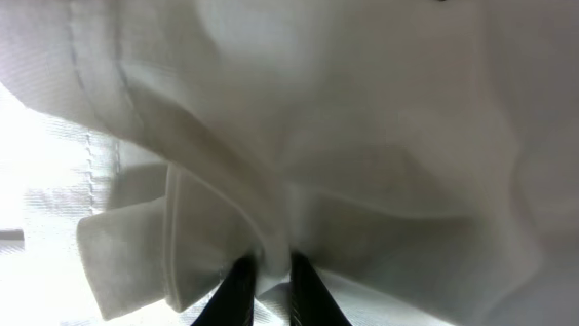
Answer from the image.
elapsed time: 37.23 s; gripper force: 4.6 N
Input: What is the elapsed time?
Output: The elapsed time is 37.23 s.
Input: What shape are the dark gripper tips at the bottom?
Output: Narrow and pointed
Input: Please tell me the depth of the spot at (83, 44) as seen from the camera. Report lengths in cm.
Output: Approx. 8.1 centimeters
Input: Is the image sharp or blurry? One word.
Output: Blurry
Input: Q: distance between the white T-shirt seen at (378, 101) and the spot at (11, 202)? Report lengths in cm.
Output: Approx. 10.8 centimeters
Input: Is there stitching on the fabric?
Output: Yes, lines of stitching run along the fabric near the left side.
